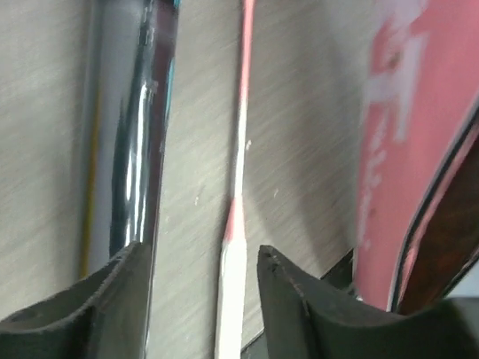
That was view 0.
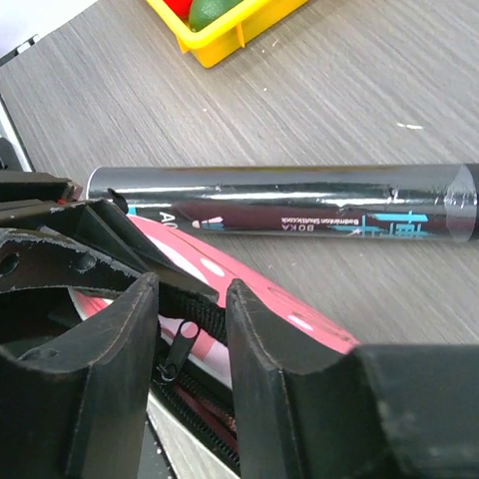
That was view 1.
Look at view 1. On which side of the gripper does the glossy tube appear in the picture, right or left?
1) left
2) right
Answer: 2
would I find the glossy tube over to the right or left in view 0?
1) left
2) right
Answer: 1
